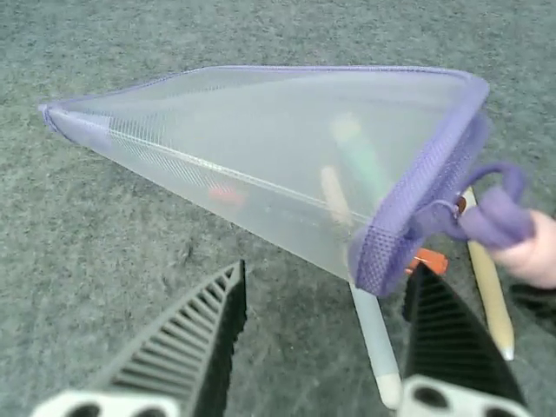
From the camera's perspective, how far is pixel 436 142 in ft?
0.53

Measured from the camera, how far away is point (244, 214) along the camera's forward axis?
163 mm

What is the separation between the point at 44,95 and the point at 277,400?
26.3 centimetres

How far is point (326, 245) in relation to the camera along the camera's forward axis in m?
0.14

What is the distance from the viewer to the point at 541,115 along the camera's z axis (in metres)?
0.32

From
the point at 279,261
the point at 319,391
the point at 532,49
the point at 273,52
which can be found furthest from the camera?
the point at 532,49

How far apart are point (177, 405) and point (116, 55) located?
0.31 m

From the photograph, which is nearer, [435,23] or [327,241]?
[327,241]

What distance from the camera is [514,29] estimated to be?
38.1cm

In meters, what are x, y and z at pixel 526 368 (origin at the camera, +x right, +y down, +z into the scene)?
(0.131, 0.083, 0.205)

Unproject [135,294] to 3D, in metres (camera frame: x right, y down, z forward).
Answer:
(-0.075, 0.046, 0.212)

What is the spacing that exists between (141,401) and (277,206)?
0.293ft

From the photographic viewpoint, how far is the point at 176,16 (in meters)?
0.35

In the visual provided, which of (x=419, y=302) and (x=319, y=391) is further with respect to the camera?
(x=319, y=391)

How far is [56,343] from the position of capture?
196 mm

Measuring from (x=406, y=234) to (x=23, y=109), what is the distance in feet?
0.91

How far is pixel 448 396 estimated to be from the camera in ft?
0.23
